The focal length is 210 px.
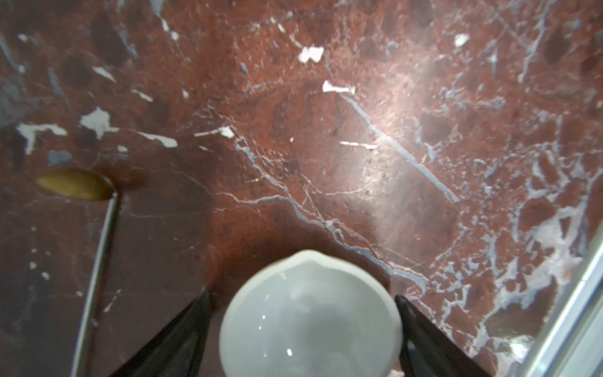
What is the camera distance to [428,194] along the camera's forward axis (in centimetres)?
9.1

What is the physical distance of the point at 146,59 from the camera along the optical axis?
74mm

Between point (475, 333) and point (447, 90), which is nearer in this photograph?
point (447, 90)

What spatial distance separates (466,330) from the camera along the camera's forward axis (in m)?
0.108

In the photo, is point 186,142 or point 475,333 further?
point 475,333

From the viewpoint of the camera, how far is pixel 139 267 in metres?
0.091

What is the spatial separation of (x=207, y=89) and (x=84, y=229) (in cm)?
7.4

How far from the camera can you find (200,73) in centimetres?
7.6

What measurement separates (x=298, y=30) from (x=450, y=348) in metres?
0.108

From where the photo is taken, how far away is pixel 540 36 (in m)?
0.079

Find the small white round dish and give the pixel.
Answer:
(310, 323)

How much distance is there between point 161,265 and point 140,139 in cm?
5.0

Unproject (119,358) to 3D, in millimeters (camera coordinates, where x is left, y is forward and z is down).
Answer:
(87, 101, 77)

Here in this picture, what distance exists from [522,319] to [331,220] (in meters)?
0.114

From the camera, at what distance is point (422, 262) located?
9.8 cm

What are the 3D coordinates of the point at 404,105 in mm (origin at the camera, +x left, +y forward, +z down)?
(-40, 82, -30)

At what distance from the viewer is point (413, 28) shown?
0.076 m
